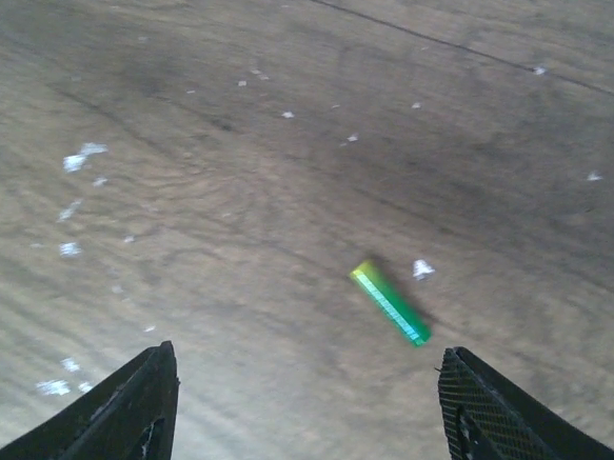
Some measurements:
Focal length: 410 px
Find the distance between the spot at (78, 92) and the camera. Give it in cm.
About 21.0 centimetres.
Tell me the distance between the spot at (317, 318) and the spot at (78, 92). Give it in cm.
Just about 16.6 centimetres.
Of the two, the spot at (104, 24) and the spot at (580, 151), which is closest to the camera?
The spot at (580, 151).
Between the spot at (104, 24) and the spot at (8, 97), what's the distance in cm?
About 6.3 centimetres.
distance from the spot at (305, 206) to the spot at (580, 151) in cm?
Close to 12.6 centimetres.
Taking 40 centimetres as the threshold, is the spot at (439, 181) beyond it from the camera? Reply YES or NO.
NO
Is the spot at (317, 318) less than 39 centimetres from the camera? Reply YES or NO.
YES
